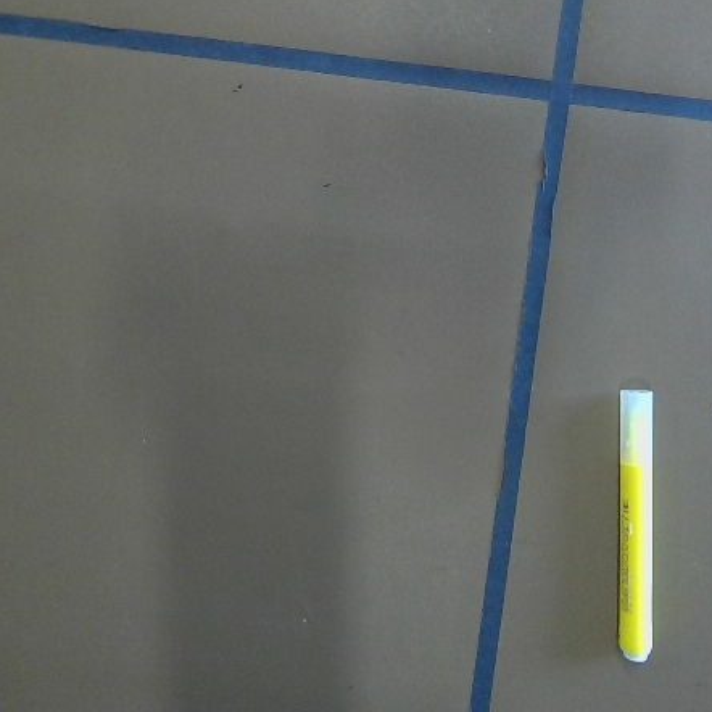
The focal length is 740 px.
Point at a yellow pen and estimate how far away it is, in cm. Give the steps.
Position in the image: (635, 401)
Opposite edges: (634, 661), (636, 390)
Size in pixels = √((636 - 634)² + (661 - 390)²) = 271 px
Actual size ≈ 13.4 cm
Depth = focal length · actual size / size in pixels = 740 · 13.4 / 271 = 36.6 cm
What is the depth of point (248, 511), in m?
0.38
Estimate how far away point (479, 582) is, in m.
0.38
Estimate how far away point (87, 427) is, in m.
0.38
